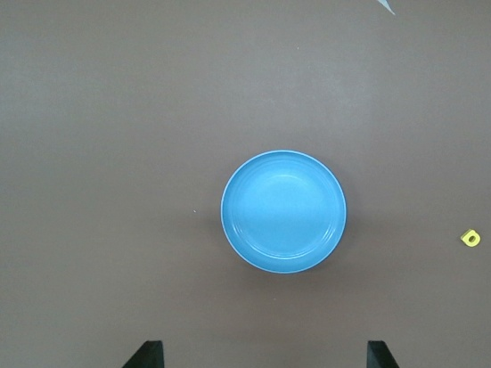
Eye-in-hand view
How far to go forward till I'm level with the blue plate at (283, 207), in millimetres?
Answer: about 400 mm
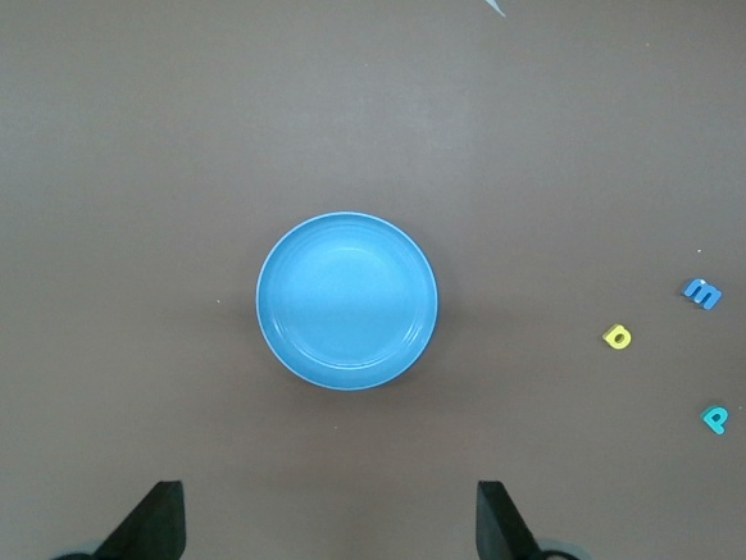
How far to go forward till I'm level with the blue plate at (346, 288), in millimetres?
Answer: about 396 mm
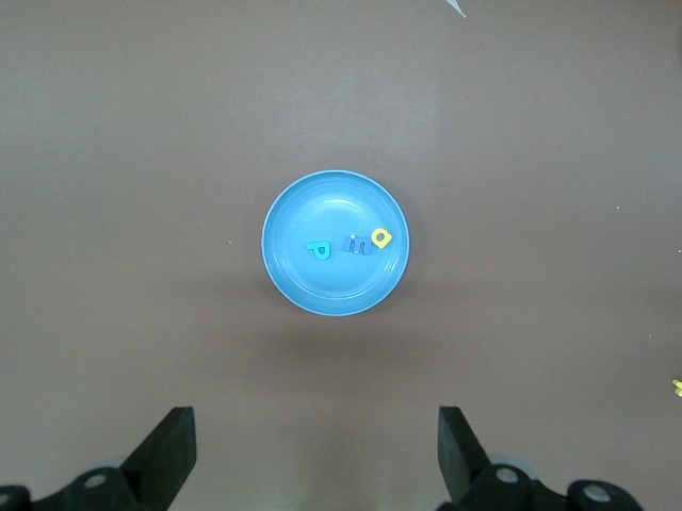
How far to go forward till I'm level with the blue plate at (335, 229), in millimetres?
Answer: about 412 mm
